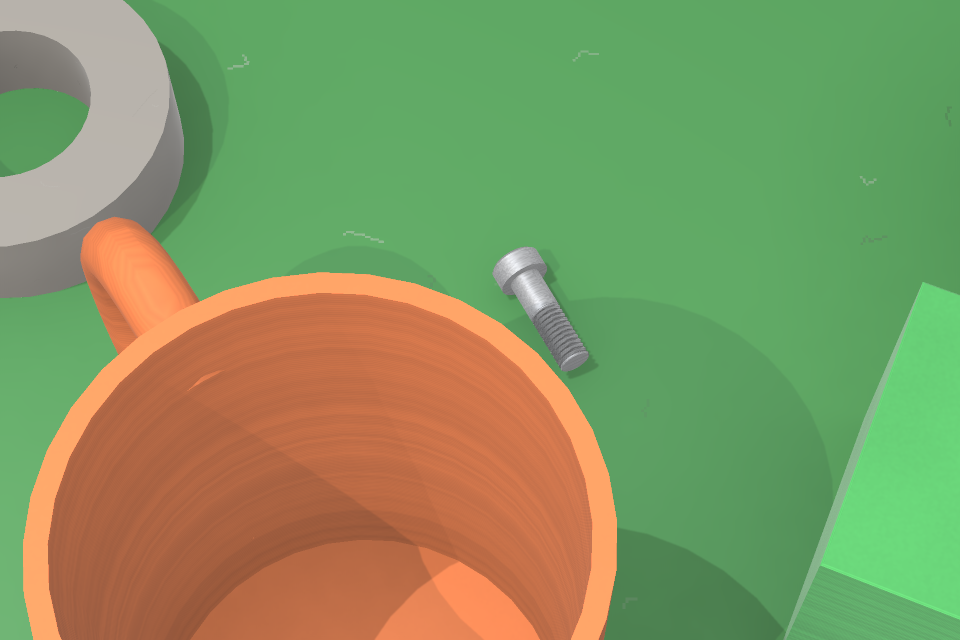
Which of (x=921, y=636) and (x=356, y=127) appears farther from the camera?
(x=356, y=127)

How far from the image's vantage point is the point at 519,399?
0.821ft

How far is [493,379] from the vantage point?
25.2 cm

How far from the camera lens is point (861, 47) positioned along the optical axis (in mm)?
378

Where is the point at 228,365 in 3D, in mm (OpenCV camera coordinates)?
(-34, 6, 258)

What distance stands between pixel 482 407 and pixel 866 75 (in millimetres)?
148

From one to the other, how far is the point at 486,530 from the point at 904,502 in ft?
0.22

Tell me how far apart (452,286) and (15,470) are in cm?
8.5

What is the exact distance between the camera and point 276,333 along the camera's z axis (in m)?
0.26

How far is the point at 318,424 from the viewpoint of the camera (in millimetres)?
283

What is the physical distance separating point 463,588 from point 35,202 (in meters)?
0.10

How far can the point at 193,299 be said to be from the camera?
0.26 meters

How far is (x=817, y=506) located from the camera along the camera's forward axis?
1.095ft

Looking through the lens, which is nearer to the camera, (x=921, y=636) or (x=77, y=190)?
(x=921, y=636)

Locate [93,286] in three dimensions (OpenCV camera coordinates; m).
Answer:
(-0.058, -0.005, 0.287)

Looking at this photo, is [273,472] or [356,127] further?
[356,127]

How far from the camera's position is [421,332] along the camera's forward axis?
0.827 ft
